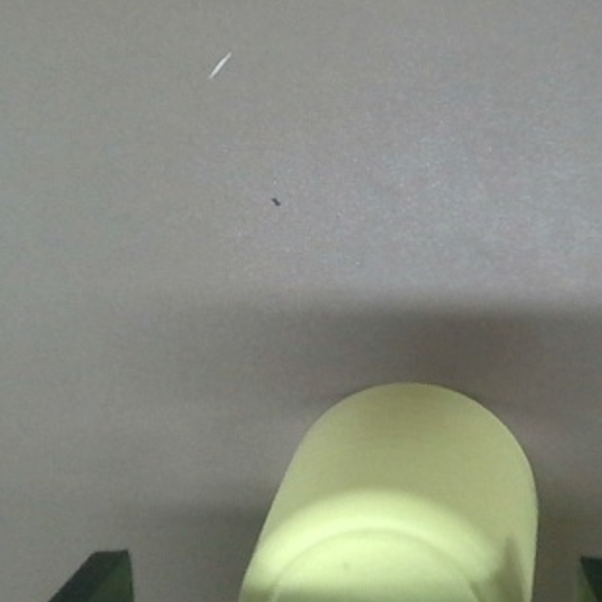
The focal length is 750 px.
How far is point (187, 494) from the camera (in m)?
0.23
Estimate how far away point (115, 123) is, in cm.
22.8
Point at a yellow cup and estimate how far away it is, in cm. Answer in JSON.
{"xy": [387, 589], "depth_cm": 13.9}
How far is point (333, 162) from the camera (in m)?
0.22
